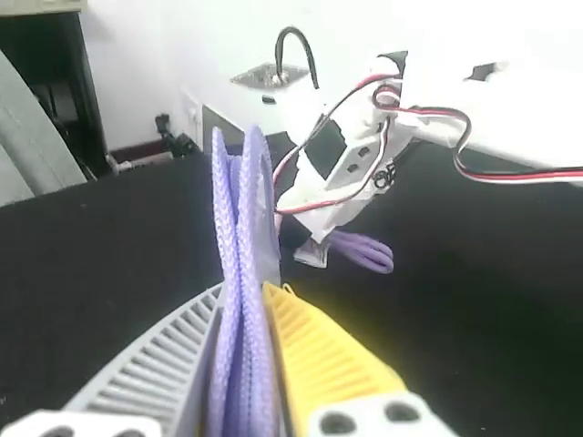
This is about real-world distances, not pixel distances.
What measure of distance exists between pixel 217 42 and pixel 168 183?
955mm

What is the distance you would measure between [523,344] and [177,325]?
351 millimetres

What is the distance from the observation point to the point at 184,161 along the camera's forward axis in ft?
1.95

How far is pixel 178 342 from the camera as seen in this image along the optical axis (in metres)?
0.10

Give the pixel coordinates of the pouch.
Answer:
[266, 246]

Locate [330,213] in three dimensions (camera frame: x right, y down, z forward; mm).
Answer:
(37, 1, 308)

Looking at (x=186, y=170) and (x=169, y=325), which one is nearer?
(x=169, y=325)

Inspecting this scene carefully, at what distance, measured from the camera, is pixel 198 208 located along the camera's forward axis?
497mm

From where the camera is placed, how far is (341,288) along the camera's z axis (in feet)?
1.31

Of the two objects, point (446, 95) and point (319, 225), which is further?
point (319, 225)

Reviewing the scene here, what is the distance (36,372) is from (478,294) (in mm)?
387

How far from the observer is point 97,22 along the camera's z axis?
1.49 m

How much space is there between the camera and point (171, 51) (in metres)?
1.66

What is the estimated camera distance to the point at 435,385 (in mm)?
318

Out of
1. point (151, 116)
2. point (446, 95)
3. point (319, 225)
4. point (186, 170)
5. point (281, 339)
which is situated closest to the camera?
point (281, 339)

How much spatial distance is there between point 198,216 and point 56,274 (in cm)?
15.7

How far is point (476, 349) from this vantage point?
1.141ft

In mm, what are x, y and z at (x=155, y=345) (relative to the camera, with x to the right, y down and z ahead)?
(-29, 31, 96)
